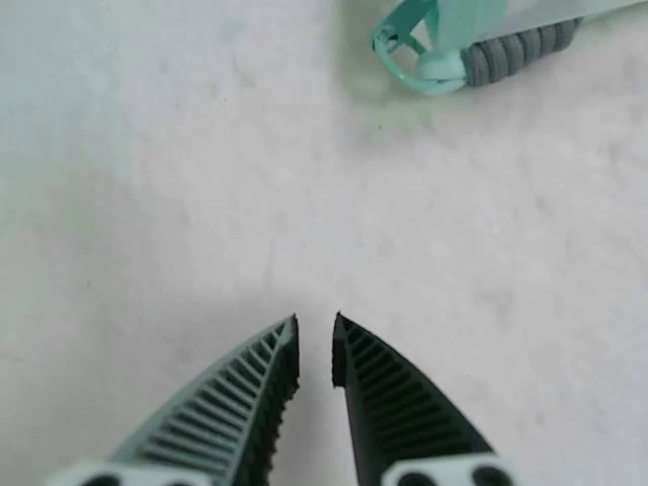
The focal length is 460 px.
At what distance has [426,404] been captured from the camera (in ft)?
0.314

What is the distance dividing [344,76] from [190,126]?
0.062 meters

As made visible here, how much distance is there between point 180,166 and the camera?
17.6 centimetres

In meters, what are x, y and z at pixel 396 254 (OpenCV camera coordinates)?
(0.024, 0.004, 0.153)

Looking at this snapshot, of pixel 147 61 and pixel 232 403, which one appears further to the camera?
pixel 147 61

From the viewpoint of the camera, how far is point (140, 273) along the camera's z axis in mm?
170

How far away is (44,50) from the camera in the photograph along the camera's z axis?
19.8cm

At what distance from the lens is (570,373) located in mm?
134

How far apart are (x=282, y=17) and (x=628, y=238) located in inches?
5.65

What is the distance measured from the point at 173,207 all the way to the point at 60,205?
48 mm

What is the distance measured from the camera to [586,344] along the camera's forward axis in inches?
5.30

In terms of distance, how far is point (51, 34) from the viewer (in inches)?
7.84

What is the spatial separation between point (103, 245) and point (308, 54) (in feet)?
0.349

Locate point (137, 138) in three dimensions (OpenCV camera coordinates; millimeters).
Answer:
(-75, -42, 182)

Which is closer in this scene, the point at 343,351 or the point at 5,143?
the point at 343,351

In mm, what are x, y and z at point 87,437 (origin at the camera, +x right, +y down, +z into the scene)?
(-82, 67, 157)

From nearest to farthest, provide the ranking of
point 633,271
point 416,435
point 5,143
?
point 416,435 → point 633,271 → point 5,143

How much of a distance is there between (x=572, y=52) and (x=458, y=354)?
10.9cm

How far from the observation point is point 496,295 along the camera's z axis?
0.475 ft

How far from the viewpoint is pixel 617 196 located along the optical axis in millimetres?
144

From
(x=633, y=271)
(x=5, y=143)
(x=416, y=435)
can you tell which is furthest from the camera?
(x=5, y=143)

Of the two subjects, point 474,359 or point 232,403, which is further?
point 474,359

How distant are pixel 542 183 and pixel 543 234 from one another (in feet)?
0.055
